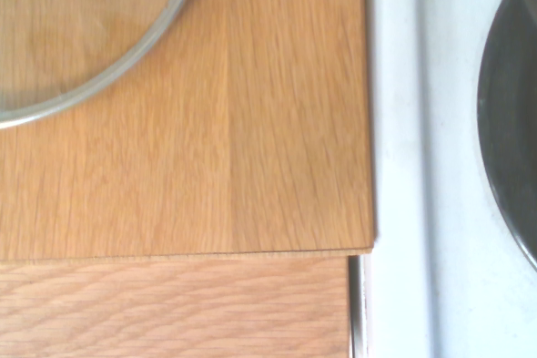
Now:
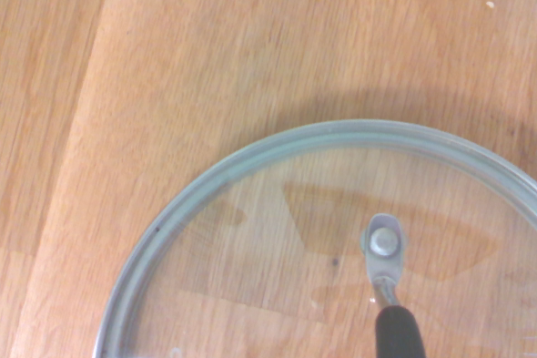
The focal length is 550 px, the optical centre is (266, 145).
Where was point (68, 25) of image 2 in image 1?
out of view
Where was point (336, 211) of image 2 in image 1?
out of view
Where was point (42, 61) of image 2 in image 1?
out of view
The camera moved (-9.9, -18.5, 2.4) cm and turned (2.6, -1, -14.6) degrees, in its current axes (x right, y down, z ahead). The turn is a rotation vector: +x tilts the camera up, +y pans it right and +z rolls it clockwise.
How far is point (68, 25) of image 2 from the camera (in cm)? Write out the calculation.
Same point in image 1: out of view, so can't triangulate
Estimated depth: about 18.9 cm
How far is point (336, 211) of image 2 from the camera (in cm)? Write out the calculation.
Same point in image 1: out of view, so can't triangulate
Estimated depth: about 18.1 cm
